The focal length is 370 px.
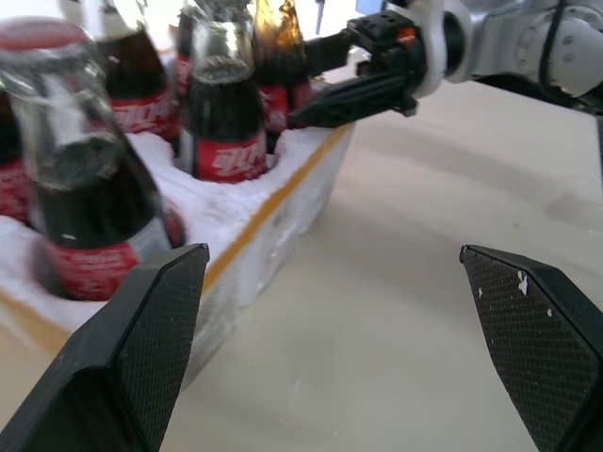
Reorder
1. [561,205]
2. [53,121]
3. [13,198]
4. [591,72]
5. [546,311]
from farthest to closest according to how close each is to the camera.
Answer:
[561,205], [591,72], [13,198], [53,121], [546,311]

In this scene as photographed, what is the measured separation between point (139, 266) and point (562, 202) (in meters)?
0.455

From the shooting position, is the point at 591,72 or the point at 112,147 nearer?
the point at 112,147

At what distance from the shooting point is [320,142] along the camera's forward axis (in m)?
0.245

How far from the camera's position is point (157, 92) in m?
0.231

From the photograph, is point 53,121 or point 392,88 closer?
point 53,121

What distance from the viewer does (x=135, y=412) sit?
6.1cm

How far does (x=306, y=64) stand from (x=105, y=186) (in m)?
0.161

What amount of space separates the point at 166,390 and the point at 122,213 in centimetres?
9.3

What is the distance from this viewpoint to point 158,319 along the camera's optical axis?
0.231 ft

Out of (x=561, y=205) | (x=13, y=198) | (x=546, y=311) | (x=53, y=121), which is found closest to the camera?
(x=546, y=311)

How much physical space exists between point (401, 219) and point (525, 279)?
0.277 m

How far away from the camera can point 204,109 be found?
0.636 ft

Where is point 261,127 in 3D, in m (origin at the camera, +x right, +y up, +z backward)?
(-0.023, 0.058, -0.214)

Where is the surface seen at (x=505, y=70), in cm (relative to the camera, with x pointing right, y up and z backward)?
(15.3, 11.8, -27.5)

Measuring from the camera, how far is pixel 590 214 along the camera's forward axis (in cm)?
39.1

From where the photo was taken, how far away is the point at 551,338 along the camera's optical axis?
0.067 m

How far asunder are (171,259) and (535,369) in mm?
78

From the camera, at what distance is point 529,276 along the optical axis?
0.247 ft

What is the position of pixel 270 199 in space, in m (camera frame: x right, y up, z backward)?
(-0.017, 0.016, -0.209)

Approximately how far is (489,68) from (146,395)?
0.309 meters

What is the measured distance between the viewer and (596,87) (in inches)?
9.74

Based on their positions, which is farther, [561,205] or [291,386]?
[561,205]
